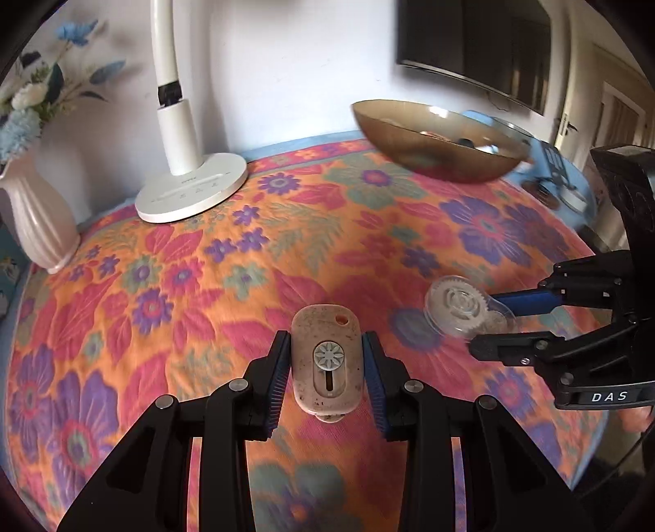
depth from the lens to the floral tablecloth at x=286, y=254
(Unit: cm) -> 19.7 cm or so.
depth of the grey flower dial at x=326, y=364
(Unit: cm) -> 10.6 cm or so.
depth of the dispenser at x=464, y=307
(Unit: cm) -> 14.3 cm or so.
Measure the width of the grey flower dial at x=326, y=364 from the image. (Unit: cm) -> That'd be about 1.4 cm.
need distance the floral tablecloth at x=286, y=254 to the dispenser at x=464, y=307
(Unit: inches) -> Looks like 5.4 in.
